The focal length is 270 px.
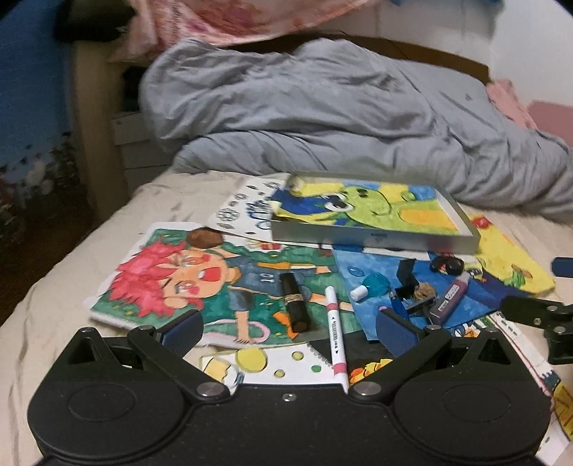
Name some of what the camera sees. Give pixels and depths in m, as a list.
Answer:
- purple tube (449, 299): 0.279 m
- shallow white box (372, 238): 0.389 m
- walnut (424, 291): 0.288 m
- teal nail polish bottle (371, 287): 0.318 m
- pink-white marker (336, 341): 0.247 m
- black-red clip (448, 265): 0.345 m

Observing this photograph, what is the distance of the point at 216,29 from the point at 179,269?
1172 mm

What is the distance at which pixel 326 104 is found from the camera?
1.943 feet

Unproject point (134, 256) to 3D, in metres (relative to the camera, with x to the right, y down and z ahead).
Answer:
(-0.248, 0.014, 0.375)

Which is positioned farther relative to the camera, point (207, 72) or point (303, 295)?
point (207, 72)

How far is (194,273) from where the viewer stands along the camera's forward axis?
1.141 feet

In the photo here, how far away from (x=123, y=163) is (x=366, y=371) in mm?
1317

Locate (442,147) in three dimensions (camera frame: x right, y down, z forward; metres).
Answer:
(0.370, -0.242, 0.545)

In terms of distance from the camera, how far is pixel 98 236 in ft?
1.424

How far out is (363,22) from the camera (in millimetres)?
995

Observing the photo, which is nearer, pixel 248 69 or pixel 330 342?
pixel 330 342

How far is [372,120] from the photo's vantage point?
23.15 inches

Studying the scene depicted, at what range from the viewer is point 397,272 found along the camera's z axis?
0.340m

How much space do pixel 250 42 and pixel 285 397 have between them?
134.9cm

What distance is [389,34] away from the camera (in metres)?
1.011

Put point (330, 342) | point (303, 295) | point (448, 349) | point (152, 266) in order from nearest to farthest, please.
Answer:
point (448, 349), point (330, 342), point (303, 295), point (152, 266)

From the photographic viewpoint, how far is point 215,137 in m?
0.686

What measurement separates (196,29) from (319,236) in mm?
1167
